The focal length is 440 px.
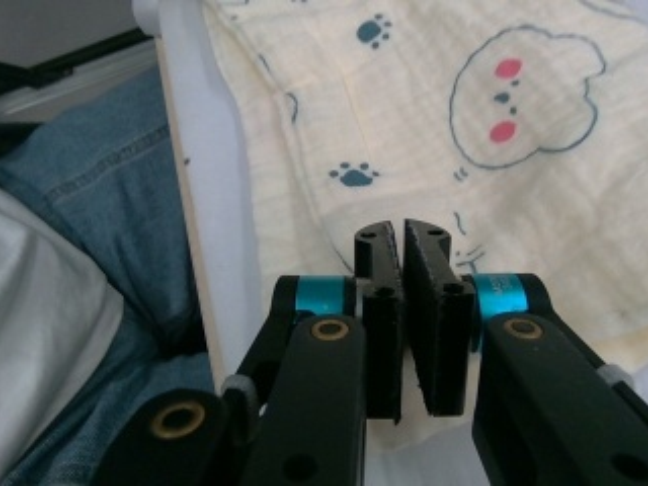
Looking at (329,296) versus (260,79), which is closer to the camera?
(329,296)

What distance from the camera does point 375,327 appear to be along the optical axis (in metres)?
0.078

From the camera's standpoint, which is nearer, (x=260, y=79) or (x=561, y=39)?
(x=561, y=39)

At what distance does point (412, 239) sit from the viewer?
104mm

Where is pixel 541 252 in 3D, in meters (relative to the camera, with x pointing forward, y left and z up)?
(0.129, -0.066, -0.003)

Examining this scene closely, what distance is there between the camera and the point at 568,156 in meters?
0.141

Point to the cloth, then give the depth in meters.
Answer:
[549,130], 0.147 meters

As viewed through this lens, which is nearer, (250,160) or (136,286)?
(250,160)

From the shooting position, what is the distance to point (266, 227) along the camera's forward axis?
6.35 inches

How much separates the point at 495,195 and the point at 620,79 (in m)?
0.065

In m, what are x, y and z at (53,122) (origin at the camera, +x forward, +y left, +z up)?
(0.345, 0.204, 0.091)

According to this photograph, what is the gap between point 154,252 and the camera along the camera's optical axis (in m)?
0.325

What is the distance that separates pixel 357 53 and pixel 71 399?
0.242 m

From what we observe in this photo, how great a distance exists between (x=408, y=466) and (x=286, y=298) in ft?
0.205

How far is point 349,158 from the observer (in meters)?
0.165

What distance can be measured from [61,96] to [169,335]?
122.3 cm

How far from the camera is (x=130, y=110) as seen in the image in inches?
13.13

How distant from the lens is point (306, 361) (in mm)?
62
